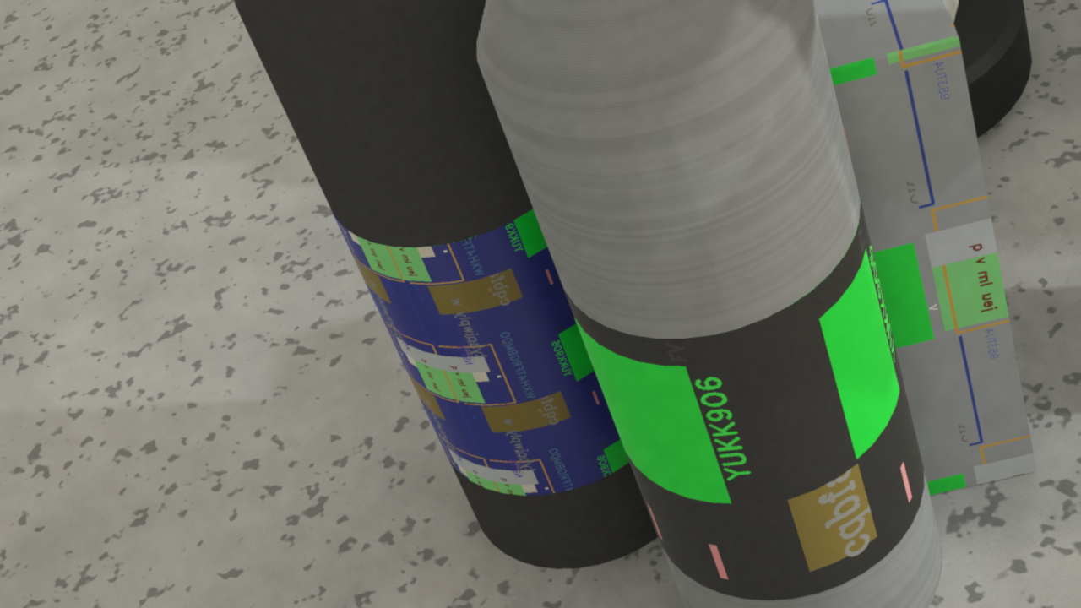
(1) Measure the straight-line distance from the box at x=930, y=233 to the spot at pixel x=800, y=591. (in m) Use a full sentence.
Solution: The segment joining the box at x=930, y=233 and the spot at pixel x=800, y=591 has a length of 0.115 m.
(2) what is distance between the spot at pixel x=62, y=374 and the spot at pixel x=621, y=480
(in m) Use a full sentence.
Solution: The spot at pixel x=621, y=480 lies at a distance from the spot at pixel x=62, y=374 of about 0.300 m.
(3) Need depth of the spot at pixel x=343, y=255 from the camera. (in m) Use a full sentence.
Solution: Along the camera's viewing axis, the spot at pixel x=343, y=255 is 0.858 m out.
